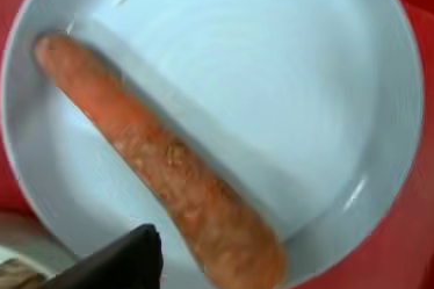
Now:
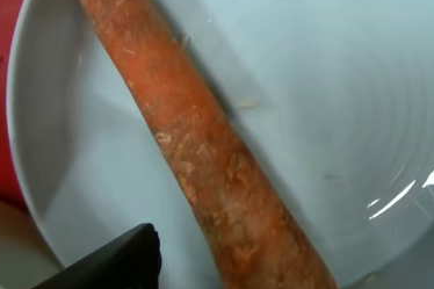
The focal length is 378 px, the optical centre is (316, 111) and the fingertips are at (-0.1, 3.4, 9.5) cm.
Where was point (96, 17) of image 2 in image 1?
[53, 73]
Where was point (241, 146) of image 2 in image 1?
[177, 141]
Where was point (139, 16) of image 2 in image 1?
[82, 67]
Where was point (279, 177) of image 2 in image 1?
[217, 159]
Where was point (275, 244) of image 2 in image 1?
[213, 204]
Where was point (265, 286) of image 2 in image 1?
[211, 235]
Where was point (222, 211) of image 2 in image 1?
[169, 188]
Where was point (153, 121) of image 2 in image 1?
[109, 135]
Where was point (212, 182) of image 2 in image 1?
[157, 169]
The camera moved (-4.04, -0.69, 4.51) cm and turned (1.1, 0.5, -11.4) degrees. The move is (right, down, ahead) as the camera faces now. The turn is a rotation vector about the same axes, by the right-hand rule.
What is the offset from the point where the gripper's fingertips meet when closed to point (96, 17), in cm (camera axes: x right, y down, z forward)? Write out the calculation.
Match in image 1: (53, 73)
Lens distortion: small
Without the rotation = (53, 73) rotated by (-1.1, -0.5, 11.4) degrees = (61, 28)
Shift in x = 61 - 96 = -35 px
Pixels from centre = 61 - 316 = -255 px
Depth = (focal length * move right - pixels from centre * move ahead) / shift = (378 * (-4.04) - (-255) * 4.51) / (-35) = (-1527.12 - (-1150.05)) / (-35) = -377.07 / (-35) = 10.8 cm
Right of the camera = (x - centre x) * depth / focal length = (96 - 316) * 10.8 / 378 = -6.3 cm
Down from the camera = (y - centre y) * depth / focal length = (17 - 111) * 10.8 / 378 = -2.7 cm
From the fingertips = (right, down, depth) - fingertips = (-6.3, -2.7, 10.8) - (-0.1, 3.4, 9.5) = (-6.2, -6.1, 1.3) cm
Between the fingers? no
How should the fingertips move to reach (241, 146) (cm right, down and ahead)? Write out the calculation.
Match in image 1: (177, 141)
Lens distortion: small
Without the rotation = (177, 141) rotated by (-1.1, -0.5, 11.4) degrees = (169, 120)
Shift in x = 169 - 241 = -72 px
Pixels from centre = 169 - 316 = -147 px
Depth = (focal length * move right - pixels from centre * move ahead) / shift = (378 * (-4.04) - (-147) * 4.51) / (-72) = (-1527.12 - (-662.97)) / (-72) = -864.15 / (-72) = 12.0 cm
Right of the camera = (x - centre x) * depth / focal length = (241 - 316) * 12.0 / 378 = -2.4 cm
Down from the camera = (y - centre y) * depth / focal length = (146 - 111) * 12.0 / 378 = 1.1 cm
From the fingertips = (right, down, depth) - fingertips = (-2.4, 1.1, 12.0) - (-0.1, 3.4, 9.5) = (-2.3, -2.3, 2.5) cm
Between the fingers? no
